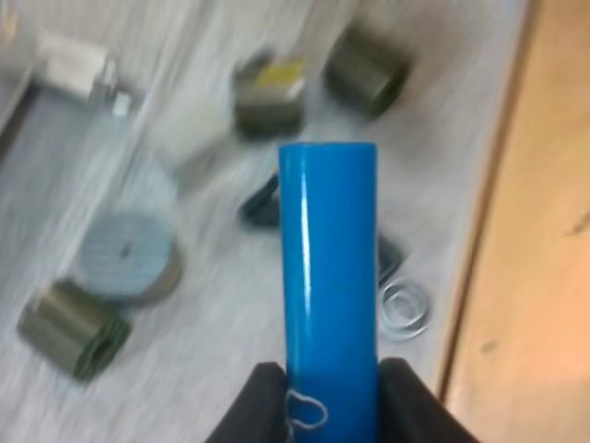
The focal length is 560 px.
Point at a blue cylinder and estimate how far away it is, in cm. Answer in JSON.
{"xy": [328, 179], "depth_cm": 7.9}
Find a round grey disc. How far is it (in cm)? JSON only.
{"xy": [130, 257], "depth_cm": 29.4}
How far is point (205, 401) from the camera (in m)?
0.296
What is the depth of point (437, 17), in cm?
36.3
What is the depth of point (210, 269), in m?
0.319
